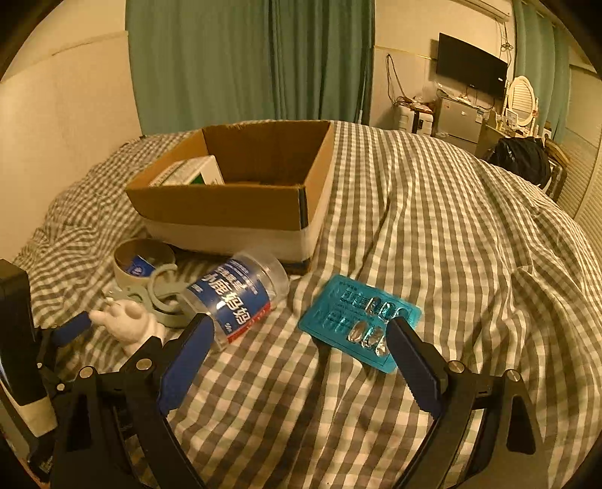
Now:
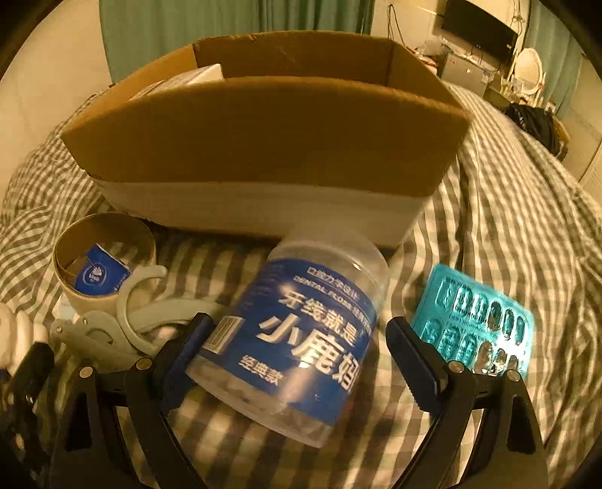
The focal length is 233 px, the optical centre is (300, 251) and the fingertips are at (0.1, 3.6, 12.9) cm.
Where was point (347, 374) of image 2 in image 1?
[241, 316]
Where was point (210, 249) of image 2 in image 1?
[205, 264]
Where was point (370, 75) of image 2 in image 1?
[314, 150]
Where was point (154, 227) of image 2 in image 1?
[175, 249]
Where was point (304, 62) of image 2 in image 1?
[272, 144]
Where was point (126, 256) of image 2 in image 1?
[155, 265]
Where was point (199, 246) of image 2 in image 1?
[199, 261]
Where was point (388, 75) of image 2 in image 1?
[318, 151]
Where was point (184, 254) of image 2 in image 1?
[191, 265]
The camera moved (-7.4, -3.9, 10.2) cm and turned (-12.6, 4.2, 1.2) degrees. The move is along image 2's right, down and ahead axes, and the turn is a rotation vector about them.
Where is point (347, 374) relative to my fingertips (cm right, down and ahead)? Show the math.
Match in image 1: (241, 316)
Lens distortion: too large to triangulate
Estimated depth ~ 7.3 cm
Right of the camera ~ 1.7 cm
Down from the camera ~ 4.3 cm
From the fingertips = (right, down, depth) - fingertips = (1.7, 4.3, 7.3) - (0.1, 3.6, 12.9) = (1.6, 0.7, -5.6) cm
Would closing now pinch that exact spot? no
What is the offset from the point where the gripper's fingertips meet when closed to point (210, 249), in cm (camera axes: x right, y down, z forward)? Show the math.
Match in image 1: (205, 264)
Lens distortion: small
Without the rotation = (205, 264) rotated by (12.6, -4.2, -1.2) degrees = (183, 214)
Shift in y = 214 - 249 = -35 px
Pixels from centre = 214 - 251 = -37 px
Depth = (focal length * move down - pixels from centre * move ahead) / shift = (233 * (-3.9) - (-37) * 10.2) / (-35) = (-908.7 - (-377.4)) / (-35) = -531.3 / (-35) = 15.2 cm
Right of the camera ~ -6.2 cm
Down from the camera ~ -0.2 cm
From the fingertips = (right, down, depth) - fingertips = (-6.2, -0.2, 15.2) - (0.1, 3.6, 12.9) = (-6.3, -3.8, 2.3) cm
Would closing now pinch that exact spot? no
